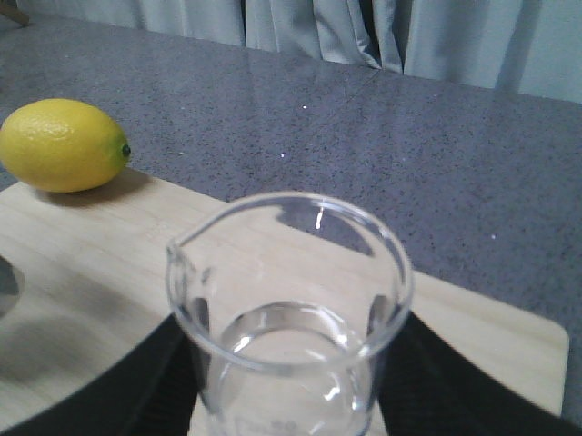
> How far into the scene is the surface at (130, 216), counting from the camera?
About 30.5 centimetres from the camera.
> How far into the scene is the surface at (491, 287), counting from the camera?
About 27.5 centimetres from the camera.
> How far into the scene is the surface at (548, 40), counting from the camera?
About 47.7 centimetres from the camera.
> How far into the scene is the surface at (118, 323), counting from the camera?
About 23.7 centimetres from the camera.
